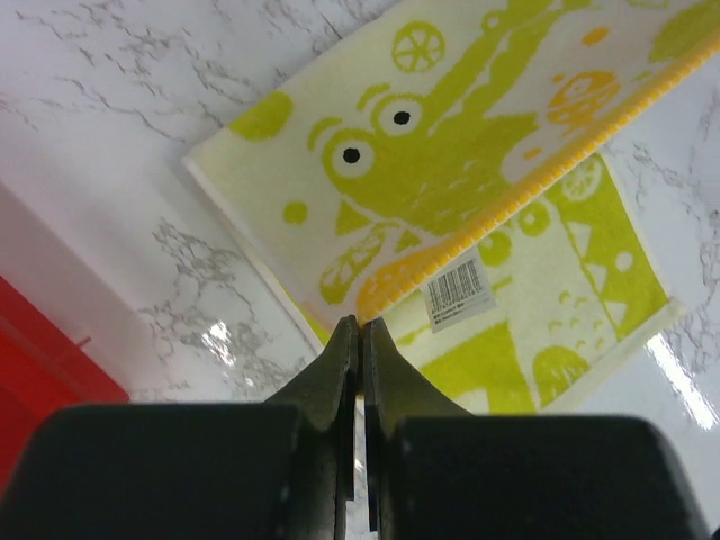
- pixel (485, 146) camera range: 194 mm
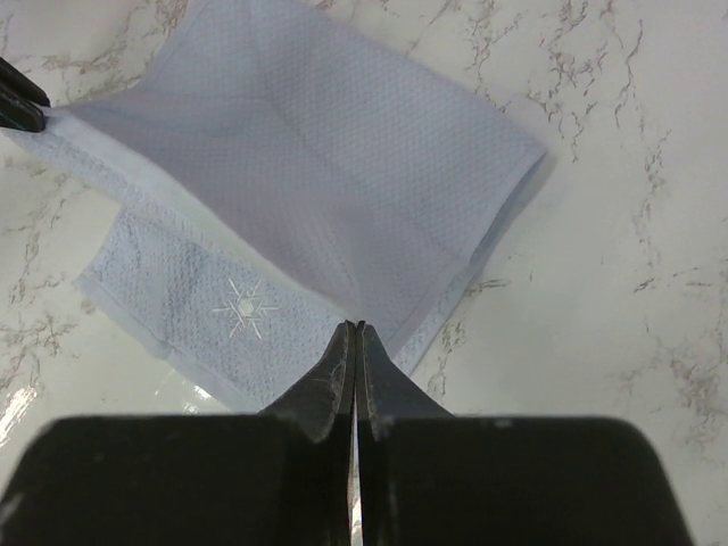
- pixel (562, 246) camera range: 268 mm
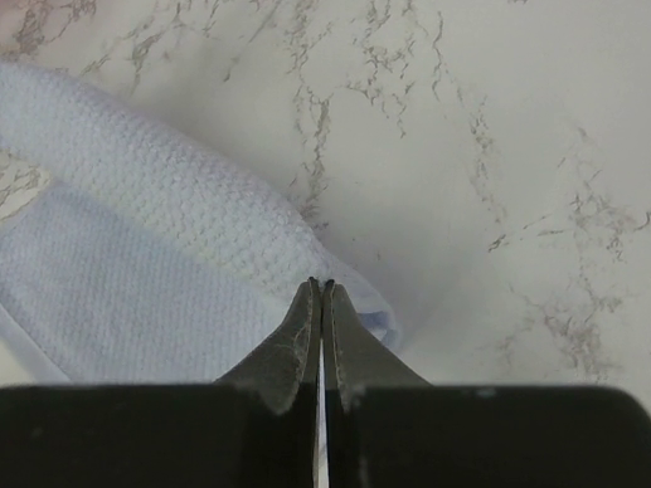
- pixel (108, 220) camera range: 306 mm
